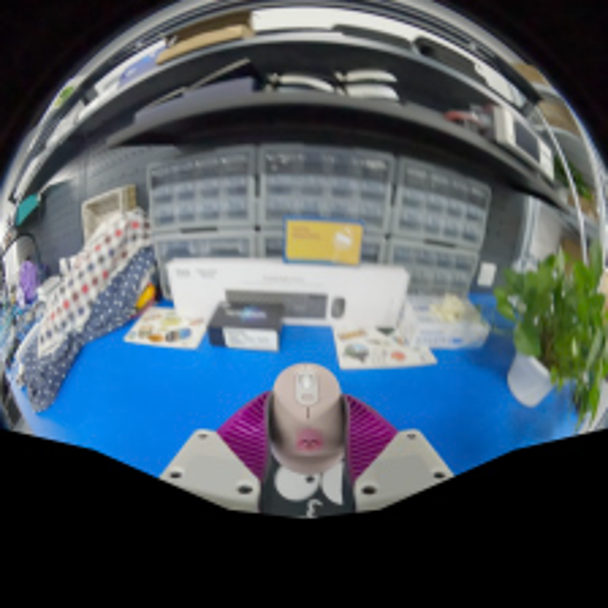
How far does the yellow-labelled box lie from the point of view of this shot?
448 millimetres
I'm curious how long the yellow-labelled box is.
142 millimetres
